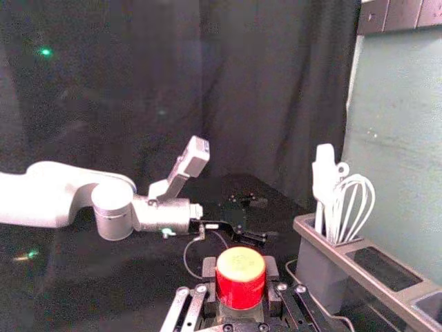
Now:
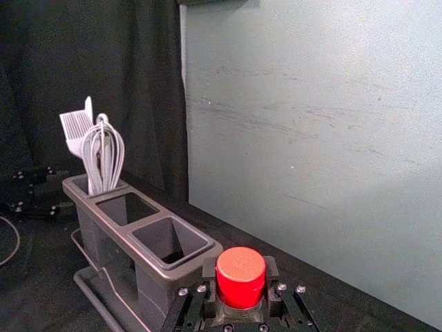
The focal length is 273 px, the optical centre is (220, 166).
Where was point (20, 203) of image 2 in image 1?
[239, 226]
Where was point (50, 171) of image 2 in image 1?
[253, 197]
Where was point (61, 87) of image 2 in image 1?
[237, 114]
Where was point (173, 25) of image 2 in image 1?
[346, 56]
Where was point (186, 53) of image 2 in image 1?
[354, 83]
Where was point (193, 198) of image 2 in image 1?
hidden
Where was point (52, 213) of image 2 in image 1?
[264, 240]
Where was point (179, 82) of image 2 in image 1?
[342, 112]
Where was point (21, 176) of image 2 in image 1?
[234, 199]
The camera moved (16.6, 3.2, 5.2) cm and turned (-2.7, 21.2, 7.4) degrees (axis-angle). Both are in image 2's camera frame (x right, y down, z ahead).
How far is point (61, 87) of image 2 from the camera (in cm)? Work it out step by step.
Same point in image 1: (237, 114)
Lens distortion: small
With the camera's turn undone = (237, 114) rotated by (2.7, -21.2, -7.4) degrees = (125, 102)
Disparity in x = 125 - 61 = 64 px
Pixels from centre = 125 - 220 = -95 px
Depth = (focal length * move right - pixels from centre * move ahead) / disparity = (273 * 16.6 - (-95) * 5.2) / 64 = (4531.8 - (-494)) / 64 = 5025.8 / 64 = 78.5 cm
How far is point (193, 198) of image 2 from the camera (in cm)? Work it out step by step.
Same point in image 1: hidden, so can't triangulate
Depth ≈ 108.7 cm
